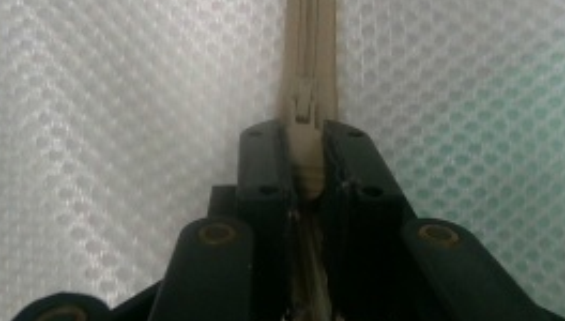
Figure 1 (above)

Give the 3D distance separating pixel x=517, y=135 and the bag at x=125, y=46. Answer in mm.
101 millimeters

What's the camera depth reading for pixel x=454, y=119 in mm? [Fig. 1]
Around 119 millimeters.

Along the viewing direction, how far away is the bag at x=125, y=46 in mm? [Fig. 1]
Somewhere near 113 millimeters.

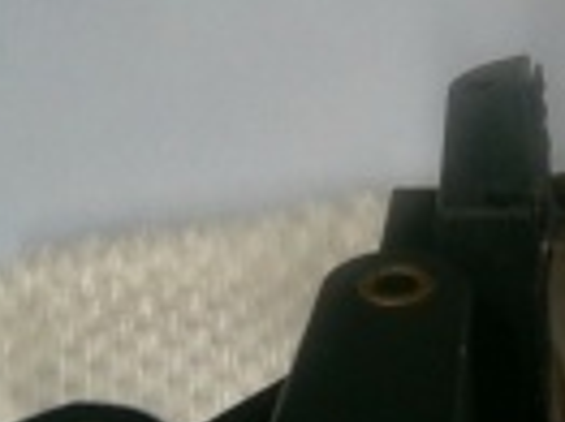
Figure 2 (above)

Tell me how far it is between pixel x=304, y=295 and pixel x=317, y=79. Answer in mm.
Estimated: 33 millimeters.

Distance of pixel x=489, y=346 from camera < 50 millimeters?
No.

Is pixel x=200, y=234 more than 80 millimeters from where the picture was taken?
Yes.

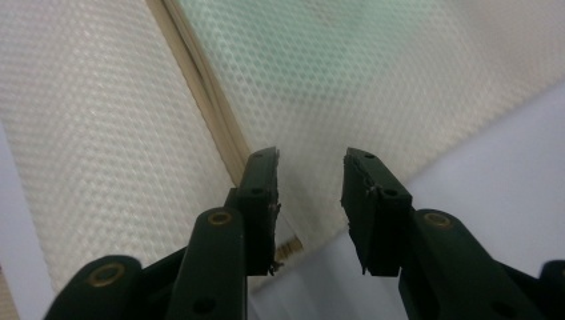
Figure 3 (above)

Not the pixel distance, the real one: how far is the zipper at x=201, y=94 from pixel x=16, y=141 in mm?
It comes to 84 millimeters.

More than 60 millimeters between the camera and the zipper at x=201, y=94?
Yes.

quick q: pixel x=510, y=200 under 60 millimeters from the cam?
No.

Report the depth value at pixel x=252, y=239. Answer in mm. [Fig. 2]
I'd estimate 141 millimeters.

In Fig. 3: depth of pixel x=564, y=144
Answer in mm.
158 millimeters or so.

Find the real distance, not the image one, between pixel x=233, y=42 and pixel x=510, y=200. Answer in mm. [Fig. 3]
Estimated: 161 millimeters.

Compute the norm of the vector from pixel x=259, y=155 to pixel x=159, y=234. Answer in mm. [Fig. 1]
roughly 42 millimeters

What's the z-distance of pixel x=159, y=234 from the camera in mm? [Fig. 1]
About 112 millimeters.

